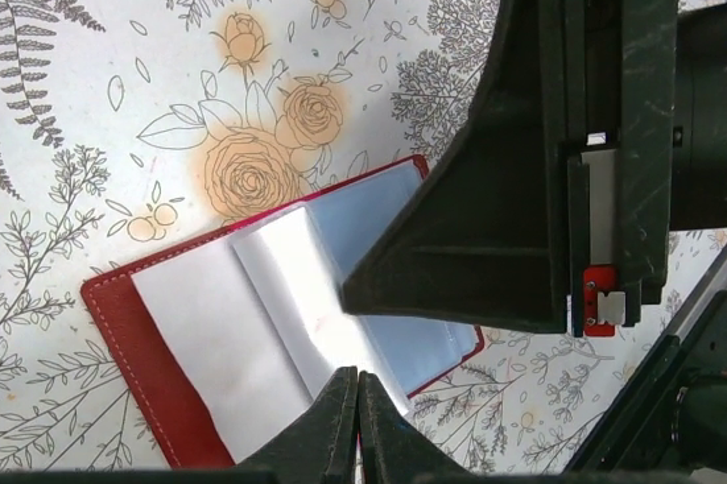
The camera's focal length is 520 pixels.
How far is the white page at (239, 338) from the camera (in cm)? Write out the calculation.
Actual span ≈ 3.9 cm
Endpoints: (184, 370), (271, 321)
Apparent span = √((271 - 184)² + (370 - 321)²) = 100 px
Distance from the camera = focal length × actual span / apparent span = 520 × 3.9 / 100 = 20.3 cm
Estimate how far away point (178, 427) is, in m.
0.20
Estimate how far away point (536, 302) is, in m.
0.15
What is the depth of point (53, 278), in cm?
17.9
